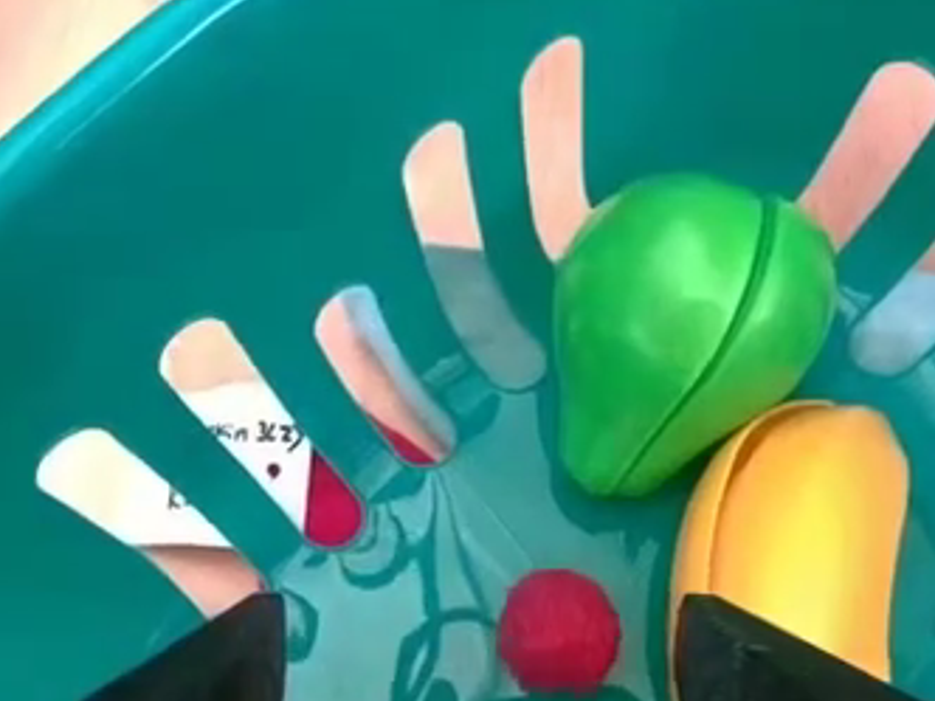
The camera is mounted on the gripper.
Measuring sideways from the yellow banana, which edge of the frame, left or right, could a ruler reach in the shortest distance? right
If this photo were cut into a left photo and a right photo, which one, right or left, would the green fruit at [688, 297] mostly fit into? right
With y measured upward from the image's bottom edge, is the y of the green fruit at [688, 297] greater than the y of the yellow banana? yes
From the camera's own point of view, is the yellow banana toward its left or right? right
